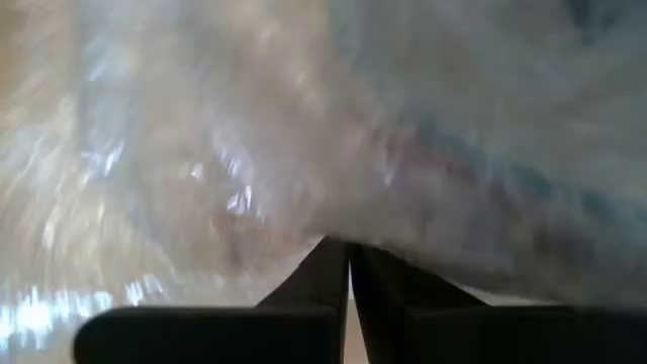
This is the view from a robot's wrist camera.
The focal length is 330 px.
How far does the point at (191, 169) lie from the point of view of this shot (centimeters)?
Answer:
I'd estimate 12.8 cm.
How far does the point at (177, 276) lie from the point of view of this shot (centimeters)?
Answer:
I'd estimate 12.5 cm.
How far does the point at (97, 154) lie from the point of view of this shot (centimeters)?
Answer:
I'd estimate 12.8 cm.
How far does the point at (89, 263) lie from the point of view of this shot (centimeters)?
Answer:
I'd estimate 12.3 cm.
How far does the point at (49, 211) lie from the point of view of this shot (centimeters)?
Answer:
I'd estimate 12.3 cm.
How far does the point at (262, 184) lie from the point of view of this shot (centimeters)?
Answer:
I'd estimate 12.6 cm.
